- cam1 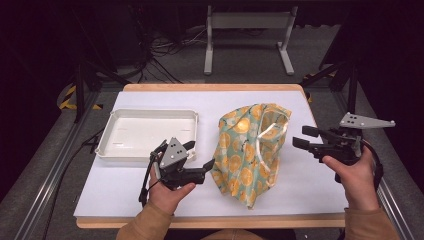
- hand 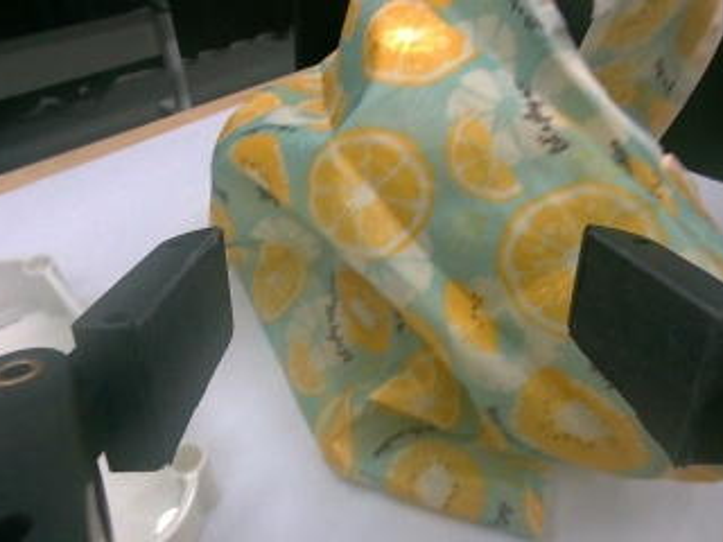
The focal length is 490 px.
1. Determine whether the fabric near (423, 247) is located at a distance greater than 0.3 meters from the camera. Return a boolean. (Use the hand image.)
False
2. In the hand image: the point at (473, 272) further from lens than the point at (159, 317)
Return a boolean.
True
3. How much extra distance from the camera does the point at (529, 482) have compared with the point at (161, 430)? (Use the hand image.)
0.131 meters
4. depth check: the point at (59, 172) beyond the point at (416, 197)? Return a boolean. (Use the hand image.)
True
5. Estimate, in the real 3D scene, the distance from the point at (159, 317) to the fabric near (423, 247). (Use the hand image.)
0.122 meters
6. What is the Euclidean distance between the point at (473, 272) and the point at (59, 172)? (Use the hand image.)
0.395 meters
